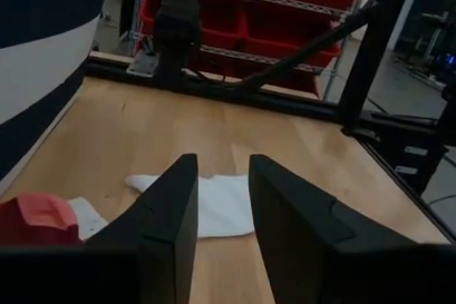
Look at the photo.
tool tip to the white cloth at column 225, row 204 along axis - 23.0 cm
hand lateral shift for the white cloth at column 225, row 204 - right: 2.4 cm
Cam-frame TCP up/down to face the white cloth at column 225, row 204 - down
